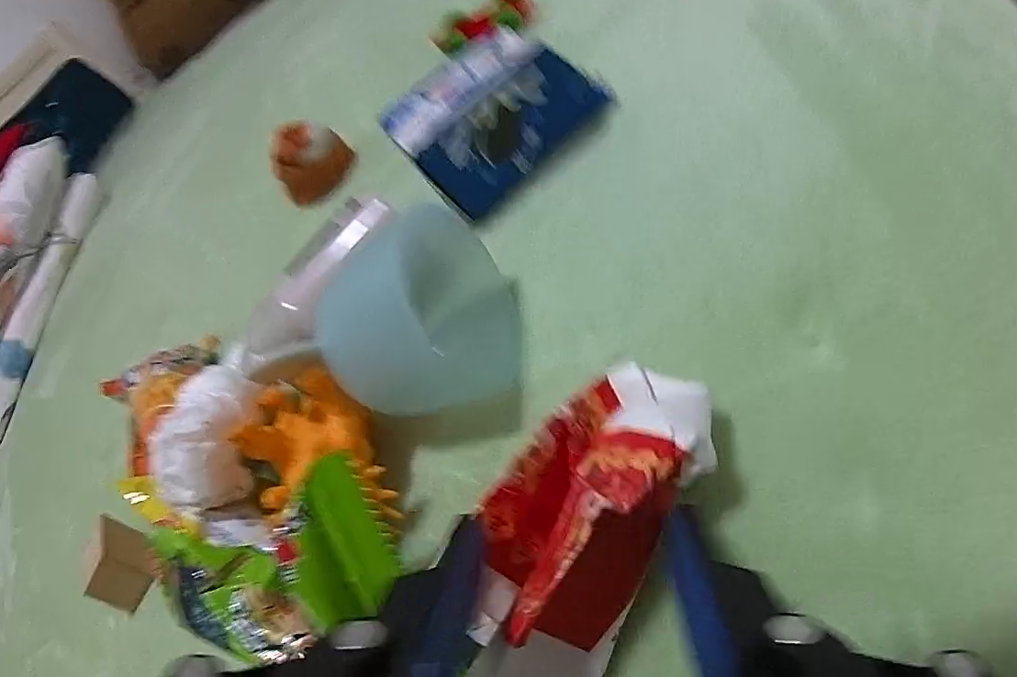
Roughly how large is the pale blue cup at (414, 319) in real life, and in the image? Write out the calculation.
Real size ≈ 5.8 cm
Opposite edges: (363, 240), (468, 402)
Size in pixels = √((468 − 363)² + (402 − 240)²) = 193 px
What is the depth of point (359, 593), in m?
0.115
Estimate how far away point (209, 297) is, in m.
0.324
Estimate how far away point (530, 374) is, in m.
0.175
